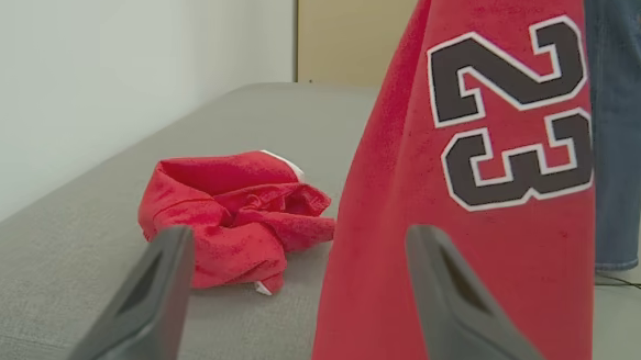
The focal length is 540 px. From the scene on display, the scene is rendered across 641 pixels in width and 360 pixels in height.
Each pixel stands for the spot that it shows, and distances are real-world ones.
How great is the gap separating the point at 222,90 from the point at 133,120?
0.35 m

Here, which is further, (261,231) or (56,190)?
(56,190)

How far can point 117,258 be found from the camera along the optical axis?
1.732ft

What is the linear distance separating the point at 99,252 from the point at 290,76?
1.25 metres

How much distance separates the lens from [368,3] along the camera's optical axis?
1.65 metres

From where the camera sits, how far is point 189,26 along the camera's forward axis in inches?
41.59

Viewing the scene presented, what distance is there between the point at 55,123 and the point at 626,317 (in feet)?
3.54

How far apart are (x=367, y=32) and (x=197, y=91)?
0.74 metres

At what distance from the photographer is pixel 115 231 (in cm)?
57.7

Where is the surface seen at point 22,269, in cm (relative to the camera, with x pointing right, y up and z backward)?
(-29.0, -8.8, -51.8)

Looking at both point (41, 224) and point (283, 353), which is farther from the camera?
point (41, 224)

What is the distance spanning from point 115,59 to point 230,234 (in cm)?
51.9

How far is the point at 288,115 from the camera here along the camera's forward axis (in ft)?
3.55

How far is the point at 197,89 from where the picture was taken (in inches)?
44.29

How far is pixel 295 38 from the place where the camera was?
67.43 inches

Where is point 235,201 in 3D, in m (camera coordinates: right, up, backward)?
(-0.080, -0.021, -0.506)

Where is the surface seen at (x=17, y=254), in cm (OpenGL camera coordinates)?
(-31.0, -7.6, -54.2)

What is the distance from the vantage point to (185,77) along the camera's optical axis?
106.9 centimetres

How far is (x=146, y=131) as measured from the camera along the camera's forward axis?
0.96 metres

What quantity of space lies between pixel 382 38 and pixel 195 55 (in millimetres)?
762
